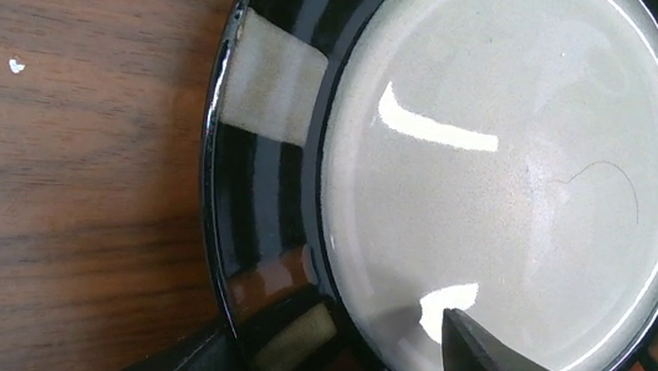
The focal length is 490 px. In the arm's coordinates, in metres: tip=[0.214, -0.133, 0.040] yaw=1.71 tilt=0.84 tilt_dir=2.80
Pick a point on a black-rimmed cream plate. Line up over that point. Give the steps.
Black-rimmed cream plate: at (506, 128)
Spot straight below the gripper: (348, 318)
Error right in the image: about 0.066 m
Error up in the image: about 0.060 m
Image right, in the arm's axes = (cos(yaw), sin(yaw)) = (cos(1.71), sin(1.71)) = (-0.139, 0.990)
Image up, in the arm's axes = (-sin(yaw), cos(yaw)) = (-0.990, -0.139)
Move = error right * image right + error up * image up = 0.066 * (-0.139, 0.990) + 0.060 * (-0.990, -0.139) = (-0.069, 0.057) m
New position = tip + move = (0.214, -0.133) + (-0.069, 0.057) = (0.145, -0.076) m
Distance to move = sqrt((-0.069)^2 + 0.057^2) = 0.089 m
Lined up before the move (within 0.02 m)? 0.089 >= 0.02, so no
